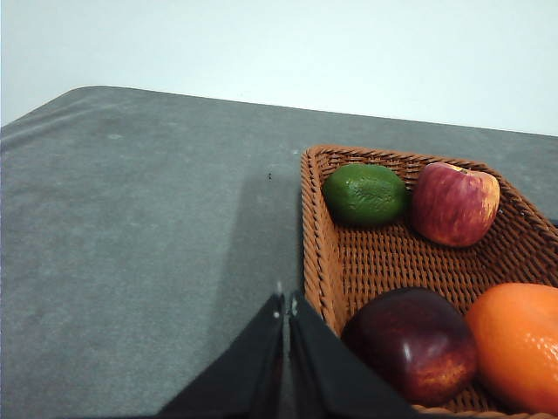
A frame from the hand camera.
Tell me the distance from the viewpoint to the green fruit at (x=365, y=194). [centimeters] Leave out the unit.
34.9
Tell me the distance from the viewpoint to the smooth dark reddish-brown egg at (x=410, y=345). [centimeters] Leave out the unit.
19.4
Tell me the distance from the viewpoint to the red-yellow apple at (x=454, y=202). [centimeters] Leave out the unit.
32.9
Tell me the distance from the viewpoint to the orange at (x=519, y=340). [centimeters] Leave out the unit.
20.8
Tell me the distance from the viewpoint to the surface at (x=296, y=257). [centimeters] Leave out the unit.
34.4
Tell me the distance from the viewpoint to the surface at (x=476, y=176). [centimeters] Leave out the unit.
33.3
